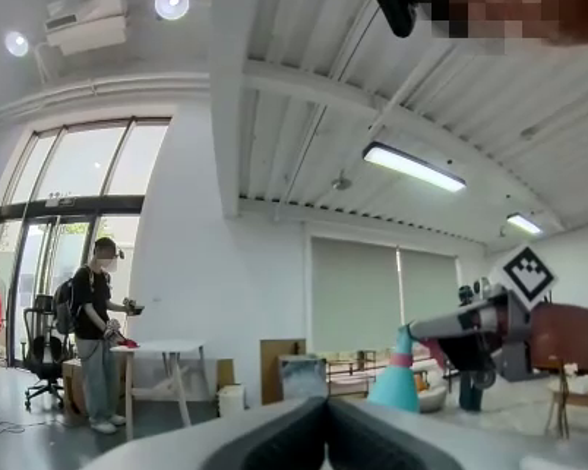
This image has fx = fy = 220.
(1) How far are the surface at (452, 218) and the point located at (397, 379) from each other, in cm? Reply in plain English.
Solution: Around 428 cm, point to point.
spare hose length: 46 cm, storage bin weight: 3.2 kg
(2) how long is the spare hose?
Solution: the spare hose is 46 cm long.
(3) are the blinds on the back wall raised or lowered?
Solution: mostly lowered
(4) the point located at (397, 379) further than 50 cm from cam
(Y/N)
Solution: N
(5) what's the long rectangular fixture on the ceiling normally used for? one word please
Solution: lighting
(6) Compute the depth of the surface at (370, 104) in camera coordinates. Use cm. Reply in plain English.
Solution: I'd say 158 cm.
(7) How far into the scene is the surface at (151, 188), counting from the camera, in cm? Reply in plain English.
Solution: Its depth is about 306 cm.
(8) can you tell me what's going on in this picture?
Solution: a person in a cap and backpack stands by a small white table in a bright, white-walled room, while a gripper-like device with a black and white marker holds a light blue cone-shaped object on the right.
